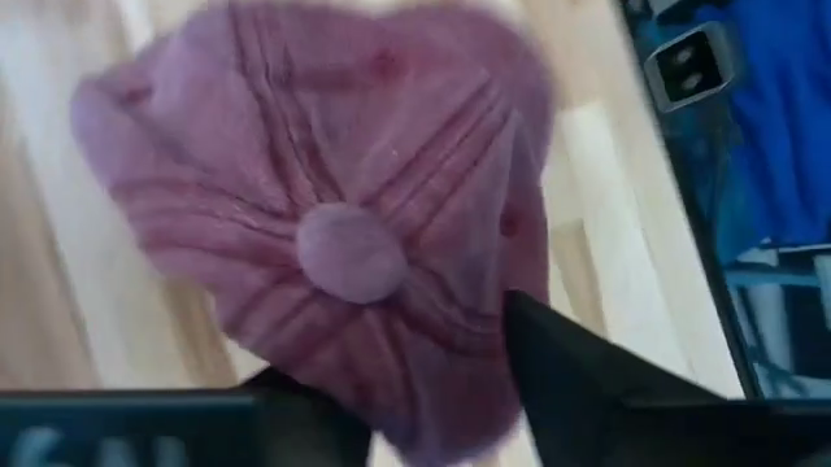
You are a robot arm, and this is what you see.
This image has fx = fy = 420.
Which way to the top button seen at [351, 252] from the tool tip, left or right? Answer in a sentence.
Measured against the claw, the top button seen at [351, 252] lies left.

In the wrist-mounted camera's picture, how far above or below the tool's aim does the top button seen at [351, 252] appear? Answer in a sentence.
In the end effector frame, the vertical misalignment between the approach axis and the top button seen at [351, 252] is 2.3cm up.

